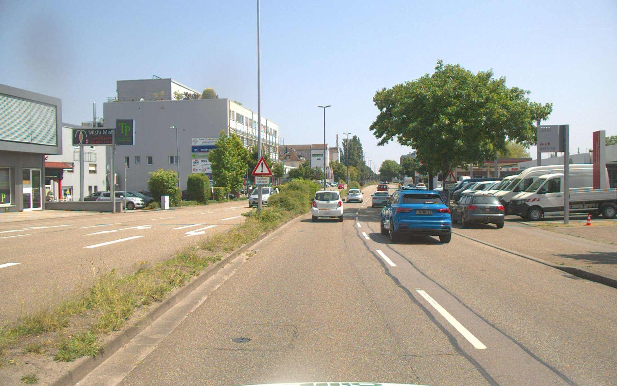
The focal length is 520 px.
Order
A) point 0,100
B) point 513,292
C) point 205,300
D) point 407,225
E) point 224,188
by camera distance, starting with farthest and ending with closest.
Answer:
point 224,188
point 0,100
point 407,225
point 513,292
point 205,300

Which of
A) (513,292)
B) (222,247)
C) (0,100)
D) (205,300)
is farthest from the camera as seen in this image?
(0,100)

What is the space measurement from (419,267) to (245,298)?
4.46 meters

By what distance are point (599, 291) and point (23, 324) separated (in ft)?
26.6

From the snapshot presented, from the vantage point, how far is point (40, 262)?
10.3 meters

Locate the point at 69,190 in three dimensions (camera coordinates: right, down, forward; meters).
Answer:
(-29.77, 0.04, 63.38)

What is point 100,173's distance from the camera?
6939cm

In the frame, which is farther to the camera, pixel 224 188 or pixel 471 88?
pixel 224 188

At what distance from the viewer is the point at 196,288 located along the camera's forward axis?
8.11 m

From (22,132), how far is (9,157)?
6.25 ft

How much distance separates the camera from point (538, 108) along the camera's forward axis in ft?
91.0

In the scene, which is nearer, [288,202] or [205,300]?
[205,300]

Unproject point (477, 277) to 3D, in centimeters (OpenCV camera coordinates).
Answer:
(301, 153, 956)

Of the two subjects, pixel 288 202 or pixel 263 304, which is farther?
pixel 288 202

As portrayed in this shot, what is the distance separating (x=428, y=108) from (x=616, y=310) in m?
22.8

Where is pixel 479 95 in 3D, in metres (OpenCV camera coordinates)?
(8.45, -4.57, 26.41)

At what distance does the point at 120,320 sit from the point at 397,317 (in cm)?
324

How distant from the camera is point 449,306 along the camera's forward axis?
6942mm

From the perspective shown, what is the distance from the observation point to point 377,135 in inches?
1615

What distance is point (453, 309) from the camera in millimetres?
6924

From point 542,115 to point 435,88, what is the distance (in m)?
5.87

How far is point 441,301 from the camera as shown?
733 cm

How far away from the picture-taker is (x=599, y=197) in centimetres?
2653
